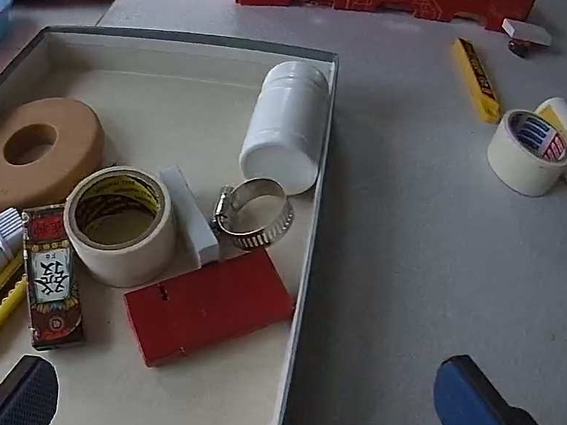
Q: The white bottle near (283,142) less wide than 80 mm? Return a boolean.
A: True
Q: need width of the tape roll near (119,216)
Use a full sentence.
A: To fit around the tape roll near (119,216), the fingers should spread 45 mm.
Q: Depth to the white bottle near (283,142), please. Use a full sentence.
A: From where the picture was taken, the white bottle near (283,142) is about 204 mm away.
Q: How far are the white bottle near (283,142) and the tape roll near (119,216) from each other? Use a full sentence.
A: The distance separating the white bottle near (283,142) and the tape roll near (119,216) is roughly 89 mm.
